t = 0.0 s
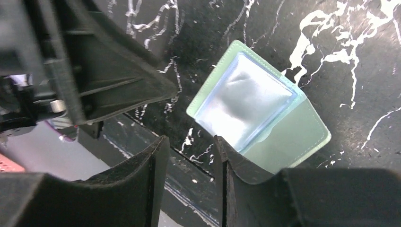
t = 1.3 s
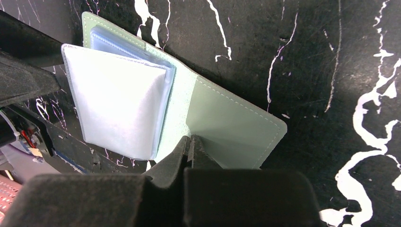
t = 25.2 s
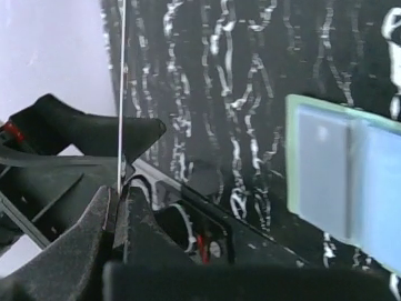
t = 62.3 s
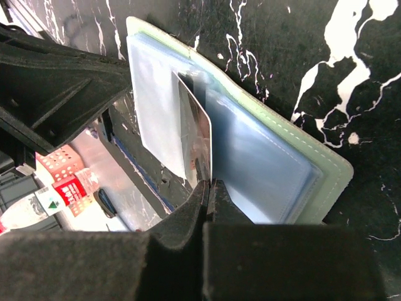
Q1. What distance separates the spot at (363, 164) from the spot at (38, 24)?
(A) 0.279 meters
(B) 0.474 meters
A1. B

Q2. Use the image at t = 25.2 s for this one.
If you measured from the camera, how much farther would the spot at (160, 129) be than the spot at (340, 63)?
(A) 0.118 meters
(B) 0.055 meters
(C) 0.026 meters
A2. B

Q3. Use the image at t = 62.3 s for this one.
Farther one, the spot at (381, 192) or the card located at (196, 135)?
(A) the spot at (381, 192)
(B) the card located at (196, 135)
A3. B

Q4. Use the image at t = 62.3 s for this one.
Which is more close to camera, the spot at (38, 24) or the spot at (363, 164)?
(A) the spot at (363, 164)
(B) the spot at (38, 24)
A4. A

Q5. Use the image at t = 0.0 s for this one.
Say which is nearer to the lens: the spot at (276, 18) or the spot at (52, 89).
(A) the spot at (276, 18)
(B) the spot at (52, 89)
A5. B

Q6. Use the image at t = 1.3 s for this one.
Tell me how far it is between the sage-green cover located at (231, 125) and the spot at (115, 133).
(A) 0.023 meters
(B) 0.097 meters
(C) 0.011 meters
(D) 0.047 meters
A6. B

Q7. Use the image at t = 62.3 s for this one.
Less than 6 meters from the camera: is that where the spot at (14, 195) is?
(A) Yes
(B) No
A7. A

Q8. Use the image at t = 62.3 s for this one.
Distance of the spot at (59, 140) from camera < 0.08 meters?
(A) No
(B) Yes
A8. A

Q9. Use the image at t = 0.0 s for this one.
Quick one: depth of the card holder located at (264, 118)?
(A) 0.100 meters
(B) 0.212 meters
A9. B

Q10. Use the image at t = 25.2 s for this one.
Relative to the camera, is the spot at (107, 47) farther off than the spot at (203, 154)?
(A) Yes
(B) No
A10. A

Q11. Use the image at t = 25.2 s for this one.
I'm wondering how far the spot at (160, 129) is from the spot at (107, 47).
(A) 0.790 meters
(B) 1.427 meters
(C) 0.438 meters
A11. C

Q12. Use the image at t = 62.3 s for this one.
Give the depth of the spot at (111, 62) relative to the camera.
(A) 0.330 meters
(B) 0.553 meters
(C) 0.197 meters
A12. C

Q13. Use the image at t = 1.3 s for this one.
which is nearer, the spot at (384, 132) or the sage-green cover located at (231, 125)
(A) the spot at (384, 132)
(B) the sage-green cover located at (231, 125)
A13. A

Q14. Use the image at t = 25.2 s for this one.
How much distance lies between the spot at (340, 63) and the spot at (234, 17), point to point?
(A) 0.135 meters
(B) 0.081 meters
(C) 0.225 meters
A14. A

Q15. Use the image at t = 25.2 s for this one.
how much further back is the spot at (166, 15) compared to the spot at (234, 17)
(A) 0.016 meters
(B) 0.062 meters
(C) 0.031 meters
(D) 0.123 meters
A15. D

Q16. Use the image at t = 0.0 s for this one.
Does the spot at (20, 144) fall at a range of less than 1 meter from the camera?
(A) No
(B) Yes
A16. B

